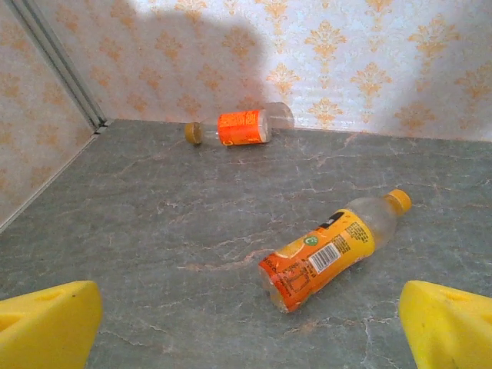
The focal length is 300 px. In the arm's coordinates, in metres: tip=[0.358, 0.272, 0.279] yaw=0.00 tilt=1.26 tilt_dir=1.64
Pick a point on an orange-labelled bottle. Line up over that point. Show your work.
Orange-labelled bottle: pixel (327, 257)
Going straight down, the gripper lands: below the image
Offset right in the image: about 0.043 m
Offset up in the image: about 0.130 m
Image right, in the arm's axes = (cos(yaw), sin(yaw)) = (cos(0.00), sin(0.00)) = (1.000, 0.000)
Image up, in the arm's axes = (-sin(yaw), cos(yaw)) = (0.000, 1.000)
Move = offset right * image right + offset up * image up = 0.043 * (1.000, 0.000) + 0.130 * (0.000, 1.000) = (0.043, 0.130) m
Goal = tip + move = (0.358, 0.272) + (0.043, 0.130) = (0.401, 0.402) m
Distance to move = sqrt(0.043^2 + 0.130^2) = 0.137 m
Lined up before moving (within 0.02 m)? 0.137 >= 0.02, so no
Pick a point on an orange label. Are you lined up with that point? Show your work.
Orange label: pixel (240, 127)
Going straight down, the gripper lands: below the image
Offset right in the image: about -0.056 m
Offset up in the image: about 0.395 m
Image right, in the arm's axes = (cos(yaw), sin(yaw)) = (cos(0.00), sin(0.00)) = (1.000, 0.000)
Image up, in the arm's axes = (-sin(yaw), cos(yaw)) = (0.000, 1.000)
Move = offset right * image right + offset up * image up = -0.056 * (1.000, 0.000) + 0.395 * (0.000, 1.000) = (-0.056, 0.395) m
Goal = tip + move = (0.358, 0.272) + (-0.056, 0.395) = (0.302, 0.667) m
Distance to move = sqrt((-0.056)^2 + 0.395^2) = 0.399 m
Lined up (within 0.02 m)? 0.399 >= 0.02, so no
